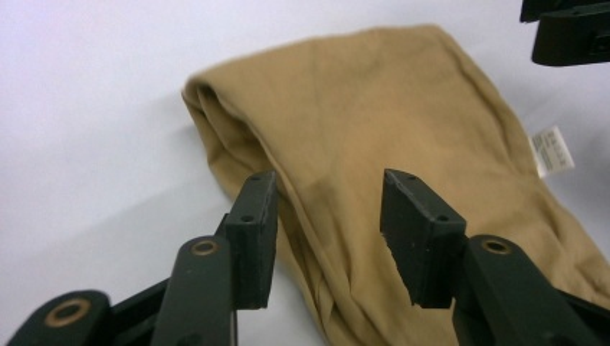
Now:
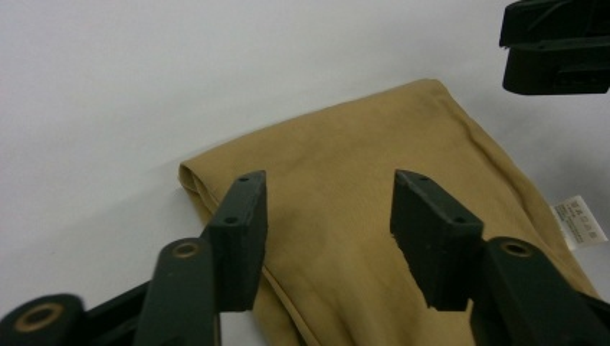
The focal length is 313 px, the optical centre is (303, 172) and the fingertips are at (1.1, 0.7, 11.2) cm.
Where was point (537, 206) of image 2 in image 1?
[516, 137]
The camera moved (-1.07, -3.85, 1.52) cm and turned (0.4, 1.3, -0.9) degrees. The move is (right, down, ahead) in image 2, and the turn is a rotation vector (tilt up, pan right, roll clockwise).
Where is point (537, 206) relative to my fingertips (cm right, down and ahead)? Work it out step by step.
Same point in image 1: (516, 137)
Lens distortion: small
With the camera's turn undone = (516, 137) rotated by (-0.4, -1.3, 0.9) degrees = (506, 143)
Shift in y = 143 - 206 = -63 px
Pixels from centre = 143 - 172 = -29 px
Depth = (focal length · move down - pixels from centre · move ahead) / shift = (313 · (-3.85) - (-29) · 1.52) / (-63) = (-1205.05 - (-44.08)) / (-63) = -1160.97 / (-63) = 18.4 cm
Right of the camera ≈ 13.9 cm
Down from the camera ≈ 2.1 cm
From the fingertips = (right, down, depth) - fingertips = (13.9, 2.1, 18.4) - (1.1, 0.7, 11.2) = (12.8, 1.4, 7.2) cm
Between the fingers? no
